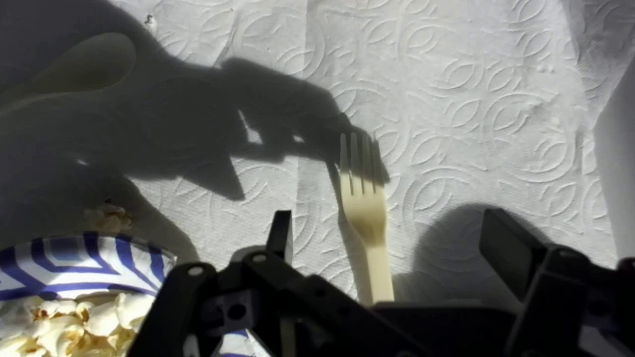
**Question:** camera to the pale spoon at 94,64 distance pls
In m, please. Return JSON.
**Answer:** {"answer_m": 0.208}

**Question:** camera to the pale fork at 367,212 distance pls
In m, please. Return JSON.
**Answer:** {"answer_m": 0.194}

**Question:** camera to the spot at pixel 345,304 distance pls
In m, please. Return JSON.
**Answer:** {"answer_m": 0.088}

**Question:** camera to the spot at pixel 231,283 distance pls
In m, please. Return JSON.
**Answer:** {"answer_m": 0.112}

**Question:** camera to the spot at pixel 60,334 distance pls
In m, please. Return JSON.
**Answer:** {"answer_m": 0.155}

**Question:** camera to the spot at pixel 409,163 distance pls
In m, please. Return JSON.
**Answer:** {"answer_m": 0.207}

